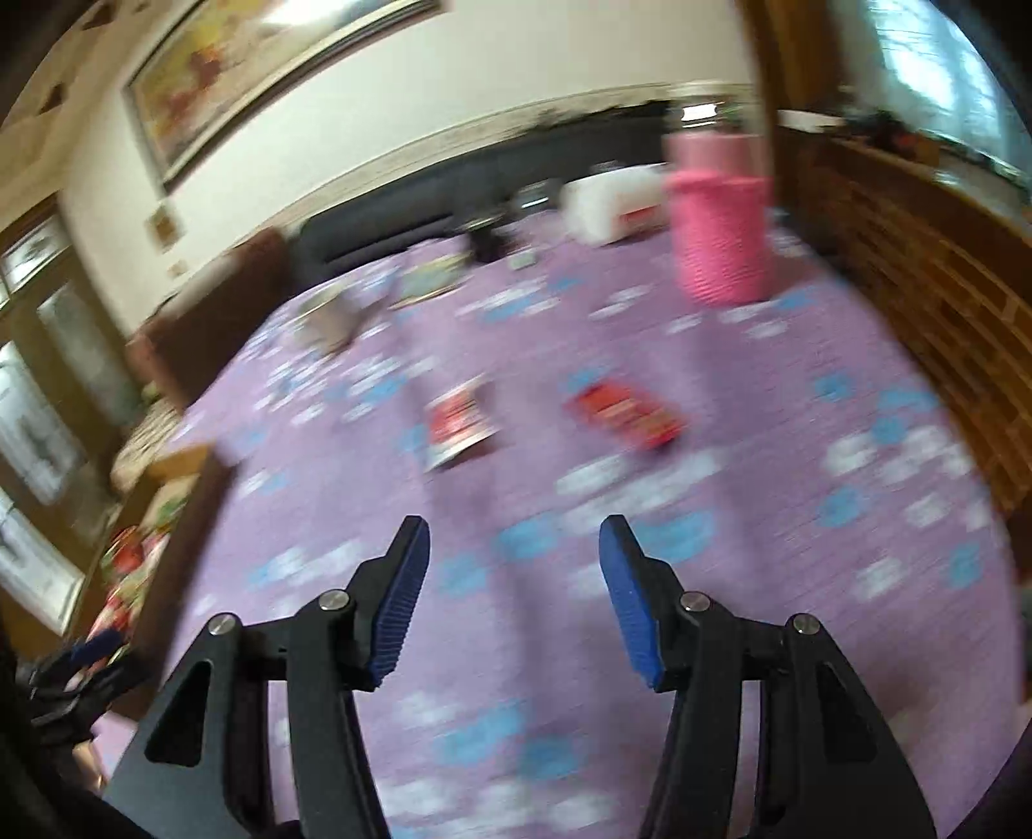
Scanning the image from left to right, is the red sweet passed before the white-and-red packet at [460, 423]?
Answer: no
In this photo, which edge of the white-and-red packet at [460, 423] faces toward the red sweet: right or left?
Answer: right
